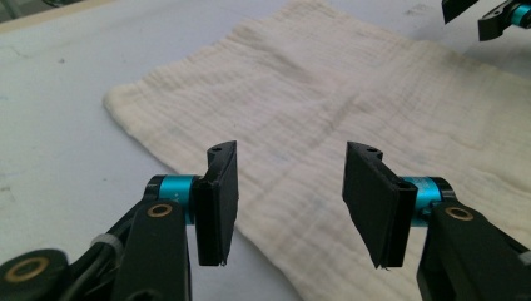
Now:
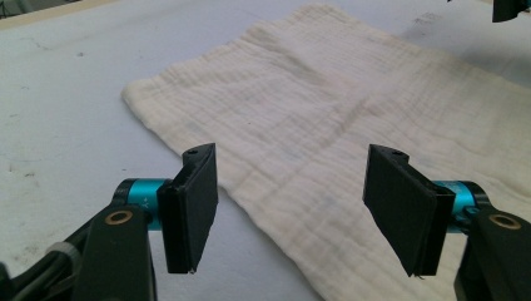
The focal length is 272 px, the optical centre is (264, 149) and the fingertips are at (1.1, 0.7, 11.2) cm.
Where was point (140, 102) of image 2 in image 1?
[122, 108]
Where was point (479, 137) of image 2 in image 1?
[473, 130]
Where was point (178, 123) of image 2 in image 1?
[161, 128]
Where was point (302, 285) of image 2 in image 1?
[290, 295]
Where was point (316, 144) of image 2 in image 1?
[304, 145]
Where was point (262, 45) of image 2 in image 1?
[248, 44]
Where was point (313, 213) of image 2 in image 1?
[301, 218]
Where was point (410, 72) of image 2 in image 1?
[401, 65]
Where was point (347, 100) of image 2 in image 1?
[336, 98]
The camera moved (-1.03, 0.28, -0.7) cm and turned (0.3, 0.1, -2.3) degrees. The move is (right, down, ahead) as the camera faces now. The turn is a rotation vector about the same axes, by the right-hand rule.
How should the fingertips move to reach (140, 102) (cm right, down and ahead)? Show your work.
Match in image 1: (122, 108)
Lens distortion: small
With the camera's turn undone = (122, 108) rotated by (-0.3, -0.1, 2.3) degrees = (123, 104)
Shift in x = 123 − 140 = -17 px
Pixels from centre = 123 − 264 = -141 px
Depth = (focal length × move right − pixels from centre × move ahead) / shift = (272 × (-1.03) − (-141) × (-0.7)) / (-17) = (-280.16 − 98.7) / (-17) = -378.86 / (-17) = 22.3 cm
Right of the camera = (x − centre x) × depth / focal length = (140 − 264) × 22.3 / 272 = -10.2 cm
Down from the camera = (y − centre y) × depth / focal length = (102 − 149) × 22.3 / 272 = -3.9 cm
Offset = (right, down, depth) − fingertips = (-10.2, -3.9, 22.3) − (1.1, 0.7, 11.2) = (-11.3, -4.6, 11.1) cm
Would closing now pinch that exact spot? no
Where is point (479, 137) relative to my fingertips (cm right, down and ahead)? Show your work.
Match in image 1: (473, 130)
Lens distortion: small
With the camera's turn undone = (473, 130) rotated by (-0.3, -0.1, 2.3) degrees = (473, 140)
Shift in x = 473 − 479 = -6 px, too small to triangulate
Depth by eye ≈ 22.8 cm
Right of the camera ≈ 18.2 cm
Down from the camera ≈ -1.1 cm
Offset = (right, down, depth) − fingertips = (18.2, -1.1, 22.8) − (1.1, 0.7, 11.2) = (17.1, -1.8, 11.6) cm
Would closing now pinch that exact spot? no
